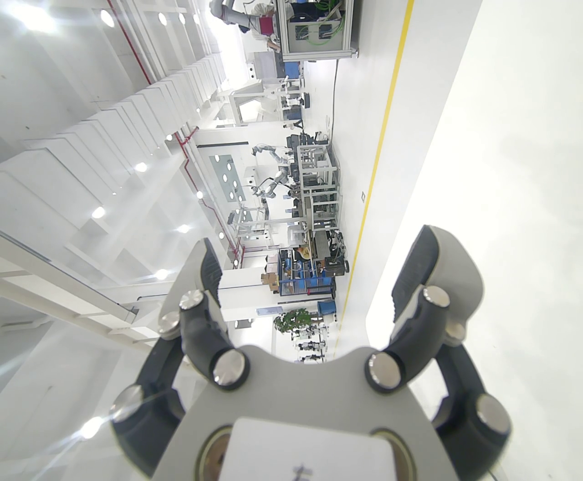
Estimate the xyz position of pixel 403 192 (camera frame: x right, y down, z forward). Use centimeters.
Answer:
(81.5, -28.0, 174.5)

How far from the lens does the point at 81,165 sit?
346.7 cm

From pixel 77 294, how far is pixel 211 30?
290.83 inches

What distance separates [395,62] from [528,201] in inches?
79.37

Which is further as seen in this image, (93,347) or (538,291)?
(93,347)

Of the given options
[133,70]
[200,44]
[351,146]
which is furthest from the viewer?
[200,44]

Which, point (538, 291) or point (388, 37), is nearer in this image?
point (538, 291)

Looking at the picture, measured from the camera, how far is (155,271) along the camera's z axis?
17.532 feet

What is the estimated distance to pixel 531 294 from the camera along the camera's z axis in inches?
8.20

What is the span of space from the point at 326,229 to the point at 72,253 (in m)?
4.909

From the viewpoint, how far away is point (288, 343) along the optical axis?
698.2cm

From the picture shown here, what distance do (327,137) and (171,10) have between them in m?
5.336

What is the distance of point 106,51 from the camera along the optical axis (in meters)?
4.289

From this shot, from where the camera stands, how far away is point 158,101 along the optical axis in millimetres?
4511

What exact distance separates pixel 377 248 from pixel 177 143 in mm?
6308

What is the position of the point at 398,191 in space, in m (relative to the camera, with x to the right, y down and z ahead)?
(0.808, -0.296, 1.818)

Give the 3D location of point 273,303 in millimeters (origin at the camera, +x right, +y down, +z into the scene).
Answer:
(-994, 2185, 5626)

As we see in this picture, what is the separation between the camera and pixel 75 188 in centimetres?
355.3

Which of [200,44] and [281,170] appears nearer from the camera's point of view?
[281,170]

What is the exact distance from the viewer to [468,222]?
278 millimetres

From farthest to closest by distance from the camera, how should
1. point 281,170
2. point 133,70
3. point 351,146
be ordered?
point 133,70 > point 281,170 > point 351,146

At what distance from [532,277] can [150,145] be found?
5.993m

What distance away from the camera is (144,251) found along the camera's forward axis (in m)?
5.072
